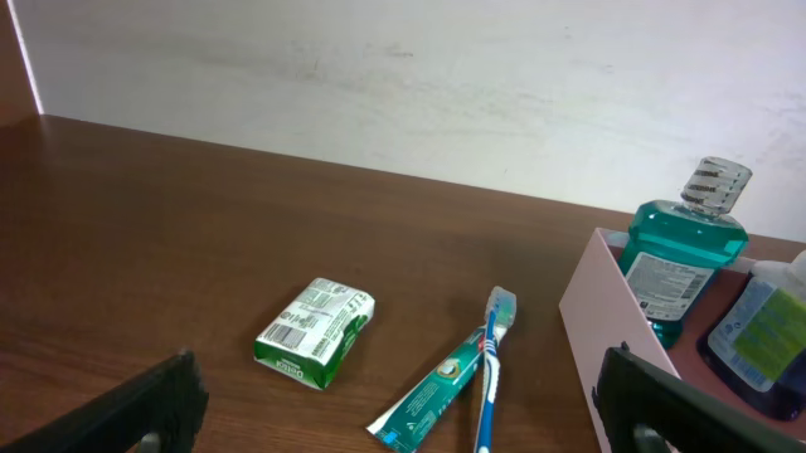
How far would the fingers have to move in a straight line to touch the toothbrush at [491, 359], in m? Just the number. 0.224
